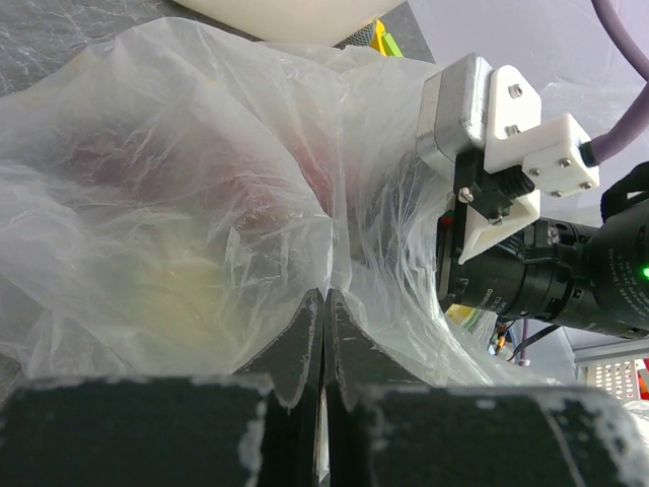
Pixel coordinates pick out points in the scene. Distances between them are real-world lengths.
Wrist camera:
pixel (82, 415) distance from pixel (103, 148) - 19.3 cm
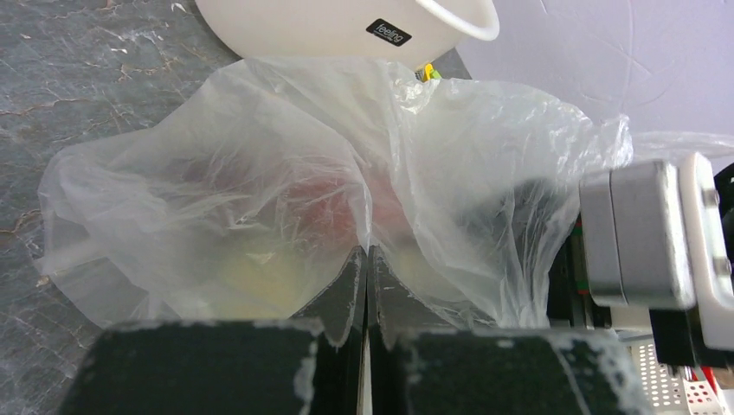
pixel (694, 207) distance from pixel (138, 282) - 22.1 cm
